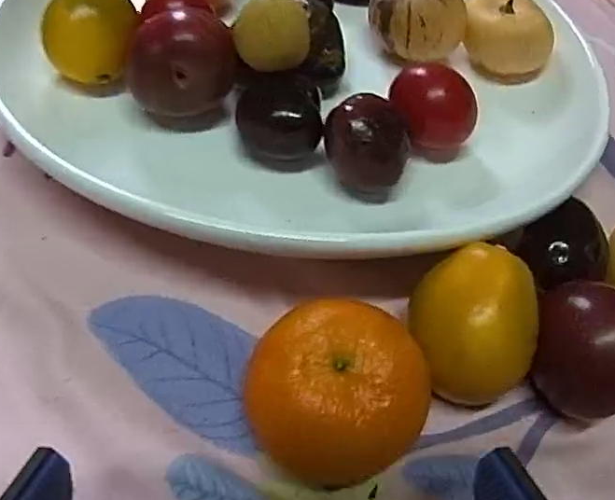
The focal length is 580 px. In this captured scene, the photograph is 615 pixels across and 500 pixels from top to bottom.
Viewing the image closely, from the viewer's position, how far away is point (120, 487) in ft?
0.424

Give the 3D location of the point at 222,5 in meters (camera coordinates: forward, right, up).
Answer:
(0.241, -0.037, 0.111)

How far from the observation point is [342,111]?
176mm

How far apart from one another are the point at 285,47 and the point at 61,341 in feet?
0.376

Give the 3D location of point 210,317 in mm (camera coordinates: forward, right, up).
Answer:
(163, -28, -19)

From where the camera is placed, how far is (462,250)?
0.146 m

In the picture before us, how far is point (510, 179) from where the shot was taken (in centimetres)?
19.6

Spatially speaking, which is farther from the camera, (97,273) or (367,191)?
(367,191)

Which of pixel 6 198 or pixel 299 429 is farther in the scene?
pixel 6 198

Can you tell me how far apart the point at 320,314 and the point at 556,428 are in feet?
0.274

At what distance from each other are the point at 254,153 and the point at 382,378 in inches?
3.97

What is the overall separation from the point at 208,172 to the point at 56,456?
11.1 centimetres

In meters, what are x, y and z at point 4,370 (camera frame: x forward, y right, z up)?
(0.145, -0.086, -0.033)

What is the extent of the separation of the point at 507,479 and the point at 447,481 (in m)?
0.045

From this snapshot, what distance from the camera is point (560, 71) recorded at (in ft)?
0.754

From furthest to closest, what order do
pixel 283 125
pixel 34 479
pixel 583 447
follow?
pixel 283 125 > pixel 583 447 > pixel 34 479

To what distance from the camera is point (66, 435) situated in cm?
13.6

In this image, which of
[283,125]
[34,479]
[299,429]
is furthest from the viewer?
[283,125]

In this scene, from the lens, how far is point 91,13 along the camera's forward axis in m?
0.187

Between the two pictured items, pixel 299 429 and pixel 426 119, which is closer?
pixel 299 429

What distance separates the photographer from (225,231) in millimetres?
140

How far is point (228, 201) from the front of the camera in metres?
0.181
